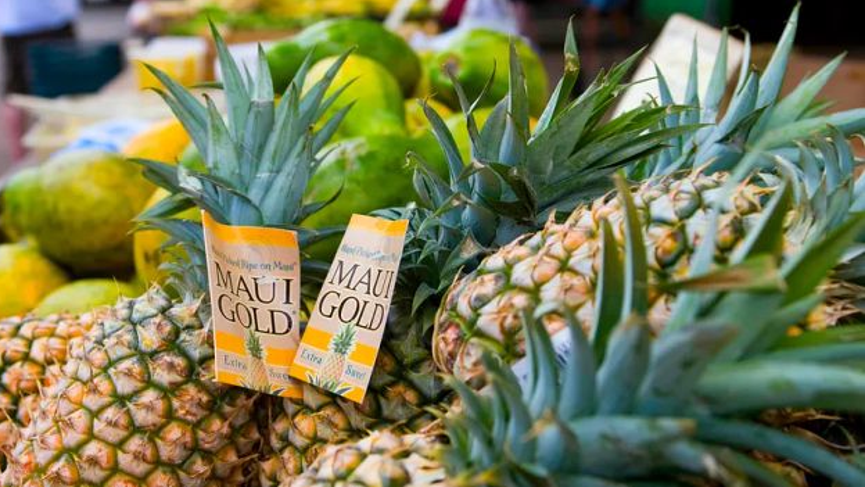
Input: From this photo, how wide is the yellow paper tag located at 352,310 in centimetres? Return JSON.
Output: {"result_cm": 4.0}
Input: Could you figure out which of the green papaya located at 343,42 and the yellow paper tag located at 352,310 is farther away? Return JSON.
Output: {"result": "green papaya"}
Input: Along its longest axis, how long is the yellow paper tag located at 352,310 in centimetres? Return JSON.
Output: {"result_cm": 9.9}
